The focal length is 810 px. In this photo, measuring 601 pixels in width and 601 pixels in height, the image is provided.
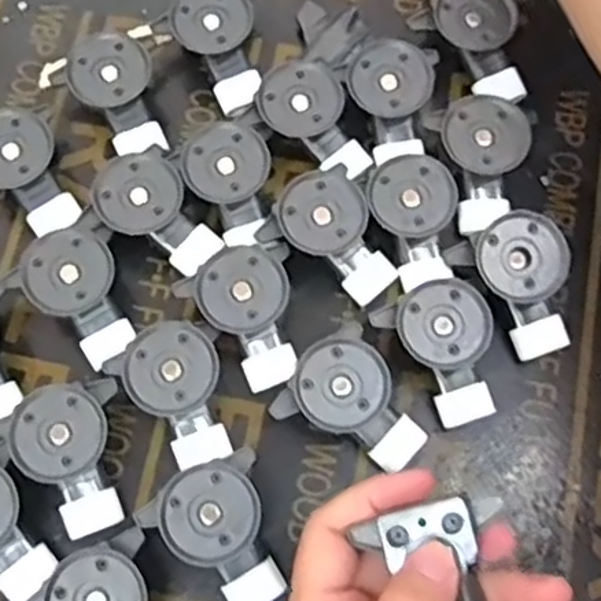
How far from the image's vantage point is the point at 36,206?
416 millimetres

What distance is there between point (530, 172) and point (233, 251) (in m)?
0.16

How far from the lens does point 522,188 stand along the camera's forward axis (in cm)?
42.3

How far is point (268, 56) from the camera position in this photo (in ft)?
1.52

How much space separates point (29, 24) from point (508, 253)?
0.30 metres

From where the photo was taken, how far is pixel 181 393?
0.37 metres

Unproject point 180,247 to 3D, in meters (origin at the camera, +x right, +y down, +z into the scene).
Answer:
(-0.060, -0.026, 0.407)

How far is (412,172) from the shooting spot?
1.318 feet

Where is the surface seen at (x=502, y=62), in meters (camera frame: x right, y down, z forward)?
(0.107, -0.126, 0.437)

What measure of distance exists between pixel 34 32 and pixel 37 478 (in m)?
0.26

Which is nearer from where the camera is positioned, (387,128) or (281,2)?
(387,128)

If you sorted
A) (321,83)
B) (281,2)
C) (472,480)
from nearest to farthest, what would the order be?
(472,480)
(321,83)
(281,2)

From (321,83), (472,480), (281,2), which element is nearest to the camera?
(472,480)

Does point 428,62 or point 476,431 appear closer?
point 476,431

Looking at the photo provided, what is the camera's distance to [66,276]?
0.39m

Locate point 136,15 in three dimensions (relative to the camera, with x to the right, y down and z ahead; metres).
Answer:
(-0.093, -0.160, 0.468)

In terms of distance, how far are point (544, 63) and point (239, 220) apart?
0.20m

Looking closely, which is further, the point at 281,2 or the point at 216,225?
the point at 281,2

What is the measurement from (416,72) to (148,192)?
0.15 m

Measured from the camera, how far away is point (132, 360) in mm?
369

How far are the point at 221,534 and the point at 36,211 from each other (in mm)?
191

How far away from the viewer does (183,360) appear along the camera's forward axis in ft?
1.22

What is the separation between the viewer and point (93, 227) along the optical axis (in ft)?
1.29
